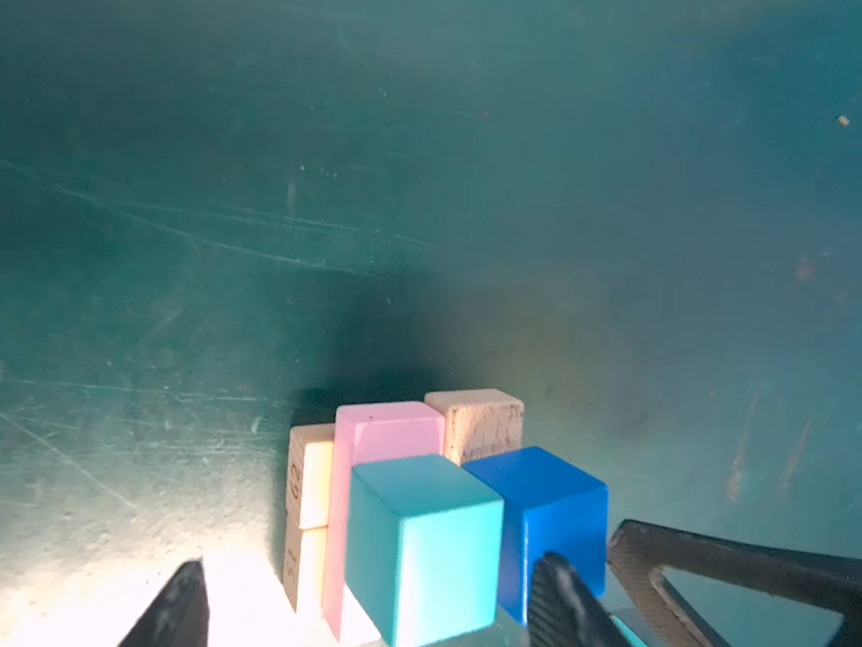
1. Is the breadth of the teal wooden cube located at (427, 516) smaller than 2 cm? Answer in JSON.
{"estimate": false}
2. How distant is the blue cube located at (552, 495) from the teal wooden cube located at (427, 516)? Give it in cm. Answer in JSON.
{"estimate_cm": 4.0}
